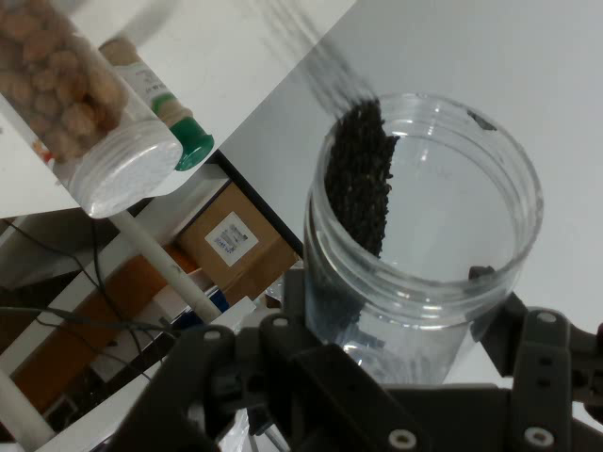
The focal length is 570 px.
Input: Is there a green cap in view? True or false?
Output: true
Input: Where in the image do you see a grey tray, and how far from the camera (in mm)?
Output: I don't see a grey tray.
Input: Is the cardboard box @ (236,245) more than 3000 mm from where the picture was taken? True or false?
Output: false
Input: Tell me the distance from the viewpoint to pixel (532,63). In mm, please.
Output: Roughly 850 mm from the viewpoint.
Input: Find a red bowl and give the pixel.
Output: I can't tell, because I don't see any red bowl.
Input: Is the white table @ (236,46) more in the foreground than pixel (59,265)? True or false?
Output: true
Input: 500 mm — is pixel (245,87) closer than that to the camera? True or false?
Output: false
